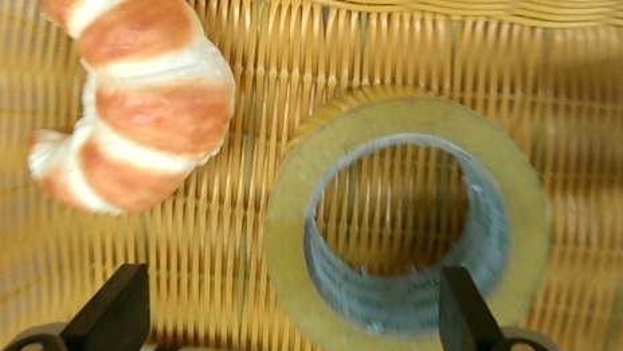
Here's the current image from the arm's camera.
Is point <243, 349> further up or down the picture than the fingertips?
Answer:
Down
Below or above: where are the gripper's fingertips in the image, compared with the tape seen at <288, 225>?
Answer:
Below
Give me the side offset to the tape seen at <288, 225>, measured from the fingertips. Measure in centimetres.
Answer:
left by 0.5
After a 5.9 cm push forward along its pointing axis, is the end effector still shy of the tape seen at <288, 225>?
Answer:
No
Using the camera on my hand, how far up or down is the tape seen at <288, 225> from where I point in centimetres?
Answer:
up by 1.2
